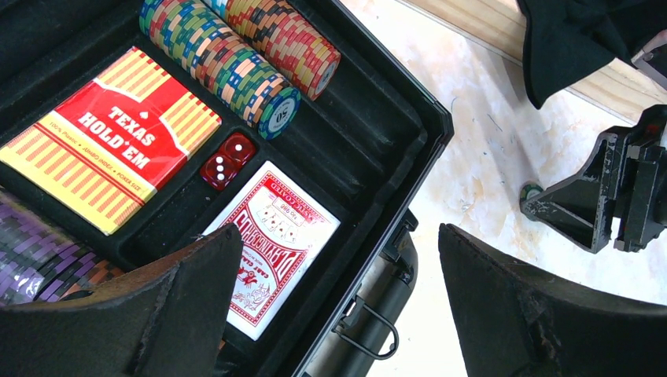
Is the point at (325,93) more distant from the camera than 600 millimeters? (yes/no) no
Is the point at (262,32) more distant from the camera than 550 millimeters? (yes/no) no
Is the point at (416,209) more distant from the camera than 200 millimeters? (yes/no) yes
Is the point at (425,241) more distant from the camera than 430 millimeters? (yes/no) no
